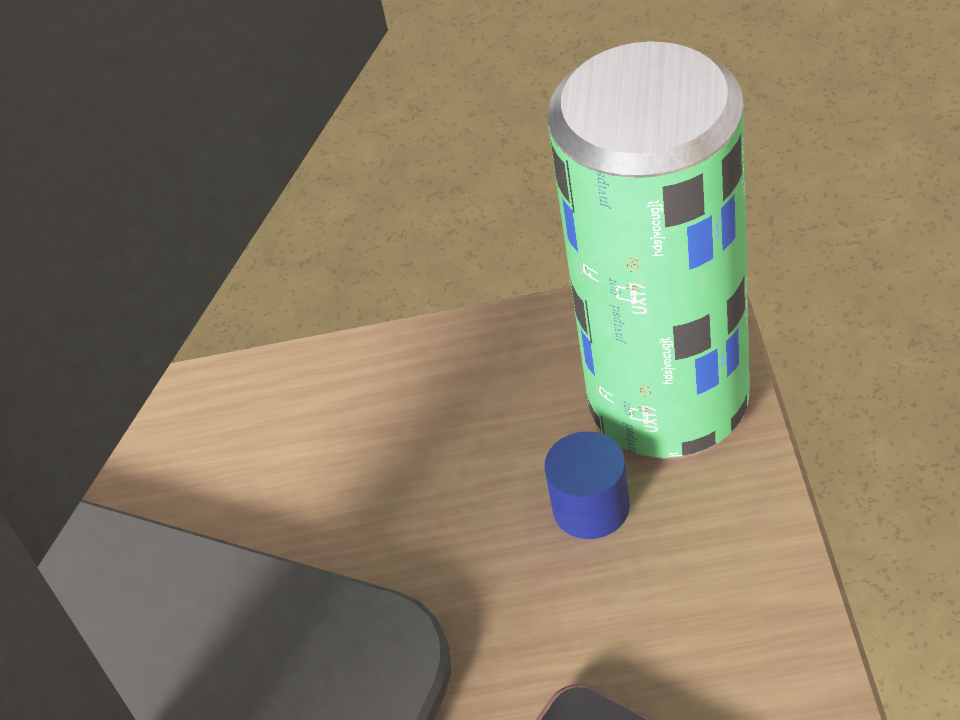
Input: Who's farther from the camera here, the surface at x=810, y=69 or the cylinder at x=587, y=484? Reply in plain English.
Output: The surface at x=810, y=69 lies farther out.
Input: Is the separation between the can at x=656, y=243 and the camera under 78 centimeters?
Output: Yep
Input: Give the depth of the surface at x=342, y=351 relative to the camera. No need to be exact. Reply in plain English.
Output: Its depth is about 57 centimeters.
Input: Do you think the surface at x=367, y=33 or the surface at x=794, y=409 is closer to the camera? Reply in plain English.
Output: That would be the surface at x=367, y=33.
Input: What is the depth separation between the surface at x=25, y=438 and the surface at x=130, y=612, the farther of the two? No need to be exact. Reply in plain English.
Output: Roughly 11 centimeters farther from the camera.
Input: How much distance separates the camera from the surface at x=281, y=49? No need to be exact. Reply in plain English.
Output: Estimated at 47 centimeters.
